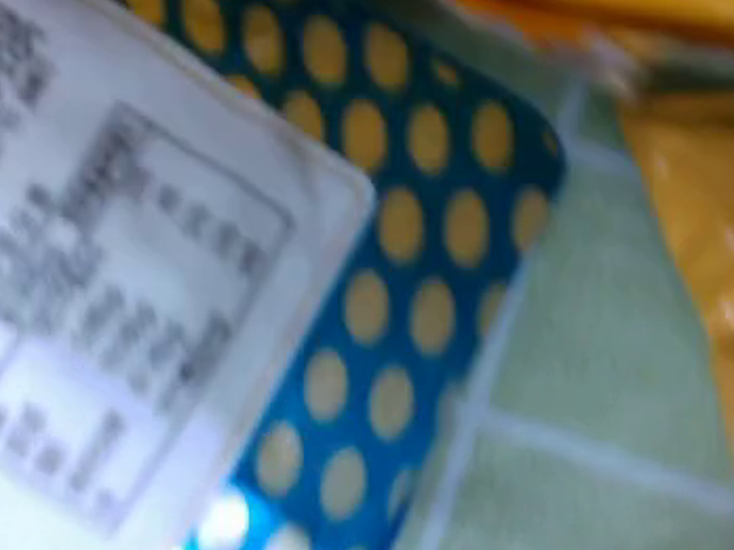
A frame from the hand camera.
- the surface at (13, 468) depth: 14.3 cm.
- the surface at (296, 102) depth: 16.0 cm.
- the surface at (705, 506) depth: 17.9 cm.
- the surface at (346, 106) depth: 16.2 cm.
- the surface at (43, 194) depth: 14.4 cm.
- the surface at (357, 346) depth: 15.5 cm.
